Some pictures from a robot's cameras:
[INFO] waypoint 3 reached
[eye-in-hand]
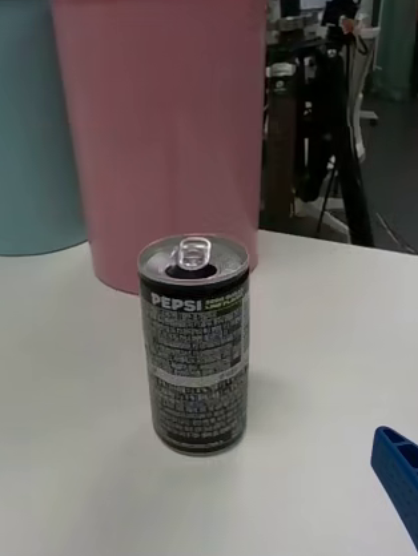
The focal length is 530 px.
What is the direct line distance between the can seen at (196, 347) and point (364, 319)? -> 18.9 cm
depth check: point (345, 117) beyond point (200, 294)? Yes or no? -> yes
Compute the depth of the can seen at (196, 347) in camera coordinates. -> 23.6 cm
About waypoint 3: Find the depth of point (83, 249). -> 50.7 cm
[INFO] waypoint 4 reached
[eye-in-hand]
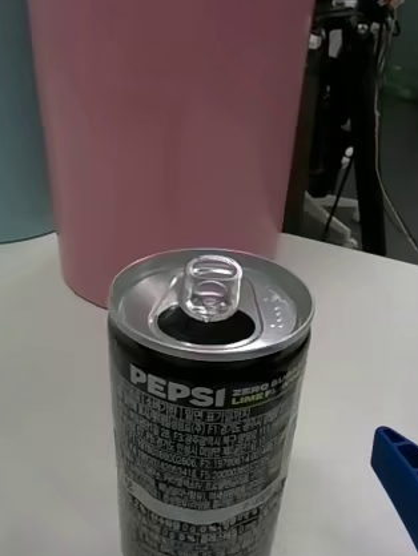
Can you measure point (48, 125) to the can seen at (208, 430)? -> 22.0 cm
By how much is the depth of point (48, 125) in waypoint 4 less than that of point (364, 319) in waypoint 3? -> 10.0 cm
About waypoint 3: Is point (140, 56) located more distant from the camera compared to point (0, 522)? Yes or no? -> yes
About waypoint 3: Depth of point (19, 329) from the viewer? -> 38.0 cm
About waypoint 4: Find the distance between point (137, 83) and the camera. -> 24.2 cm
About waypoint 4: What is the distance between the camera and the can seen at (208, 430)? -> 12.0 cm
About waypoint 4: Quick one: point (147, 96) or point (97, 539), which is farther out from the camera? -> point (147, 96)
